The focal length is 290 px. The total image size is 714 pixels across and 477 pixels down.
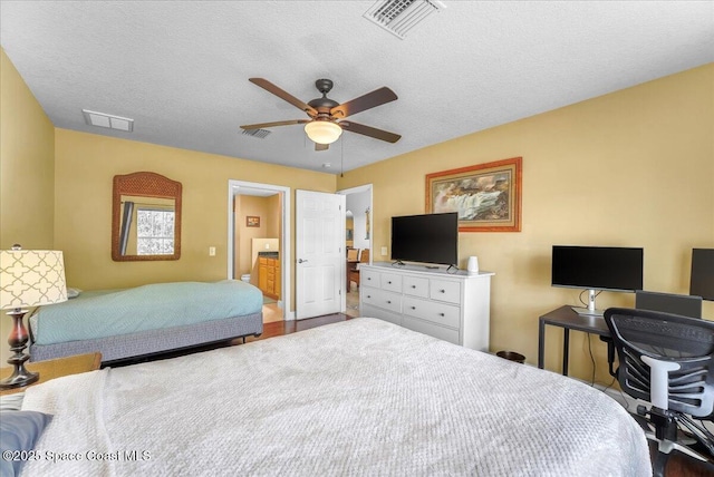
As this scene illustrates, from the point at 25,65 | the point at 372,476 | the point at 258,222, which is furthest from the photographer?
the point at 258,222

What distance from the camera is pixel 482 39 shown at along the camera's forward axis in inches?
69.1

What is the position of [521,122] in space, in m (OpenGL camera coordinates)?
(1.64, 1.16, -2.91)

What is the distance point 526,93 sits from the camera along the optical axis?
7.80ft

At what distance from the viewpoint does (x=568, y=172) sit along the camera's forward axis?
2.62 metres

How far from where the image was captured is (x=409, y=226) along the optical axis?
3.73m

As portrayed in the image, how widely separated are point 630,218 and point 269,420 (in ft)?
9.46

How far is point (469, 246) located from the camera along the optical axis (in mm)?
3371

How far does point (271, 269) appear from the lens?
6293 mm

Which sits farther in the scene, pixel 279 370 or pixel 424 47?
pixel 424 47

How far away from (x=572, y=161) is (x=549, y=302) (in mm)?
1299

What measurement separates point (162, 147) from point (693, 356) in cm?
516

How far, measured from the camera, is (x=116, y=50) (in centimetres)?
187

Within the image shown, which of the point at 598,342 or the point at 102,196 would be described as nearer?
the point at 598,342

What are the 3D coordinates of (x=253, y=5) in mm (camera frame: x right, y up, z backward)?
(-532, 1204, -1504)

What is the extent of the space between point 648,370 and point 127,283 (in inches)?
193

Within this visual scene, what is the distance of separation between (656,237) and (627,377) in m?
1.11

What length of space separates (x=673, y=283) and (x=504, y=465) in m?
2.32

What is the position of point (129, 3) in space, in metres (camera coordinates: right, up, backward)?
(-1.17, 1.21, -1.50)

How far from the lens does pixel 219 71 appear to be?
6.88 ft

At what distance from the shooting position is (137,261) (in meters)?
3.64

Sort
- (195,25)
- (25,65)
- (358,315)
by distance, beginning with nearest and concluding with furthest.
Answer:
(195,25) → (25,65) → (358,315)

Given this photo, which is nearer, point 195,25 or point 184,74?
point 195,25
